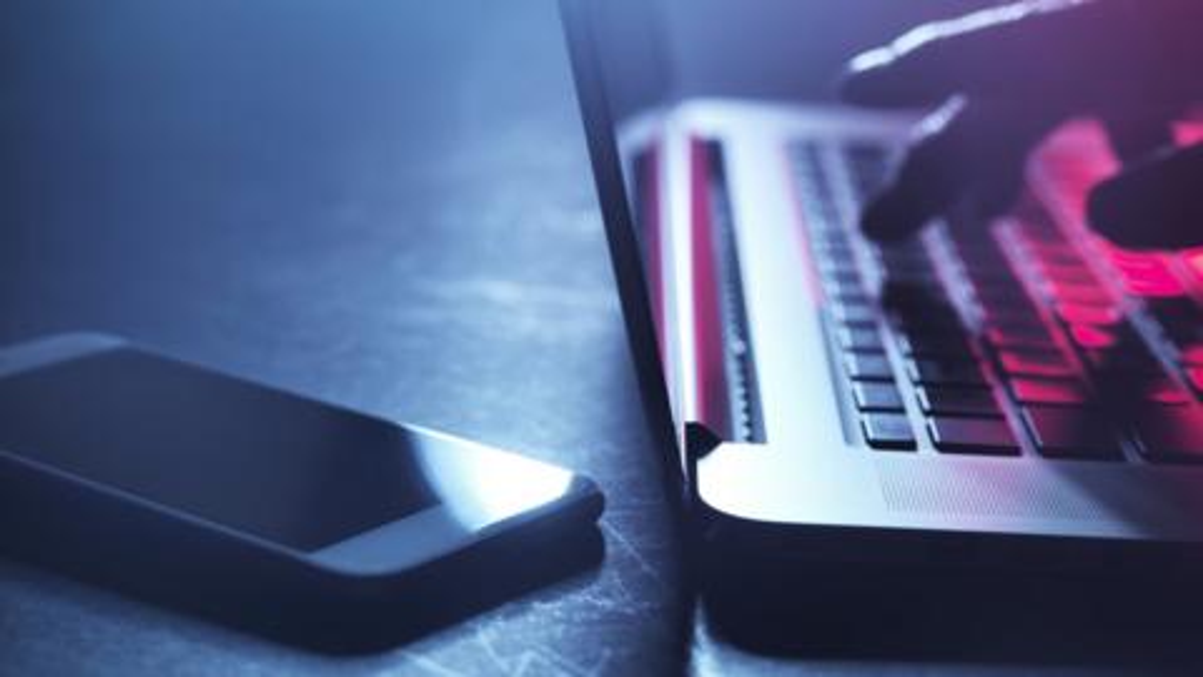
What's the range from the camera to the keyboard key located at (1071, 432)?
approximately 35.4 cm
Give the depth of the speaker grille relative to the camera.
approximately 33.4 cm
